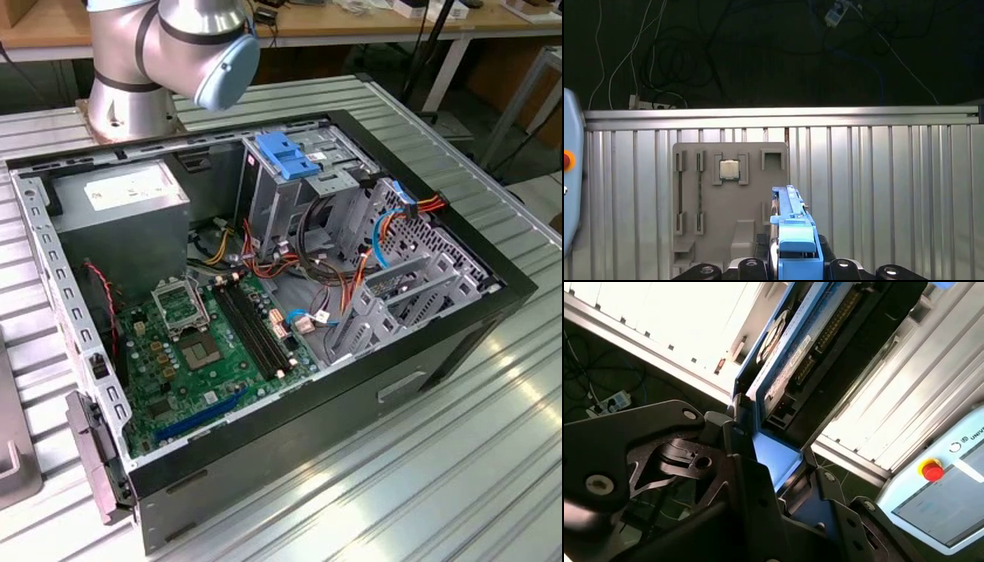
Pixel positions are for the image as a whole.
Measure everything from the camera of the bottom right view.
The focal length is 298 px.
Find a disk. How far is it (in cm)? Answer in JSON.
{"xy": [793, 352], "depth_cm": 13.8}
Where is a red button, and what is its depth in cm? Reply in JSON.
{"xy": [931, 471], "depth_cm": 47.3}
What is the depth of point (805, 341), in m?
0.126
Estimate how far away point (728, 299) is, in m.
0.420
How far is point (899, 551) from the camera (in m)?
0.102
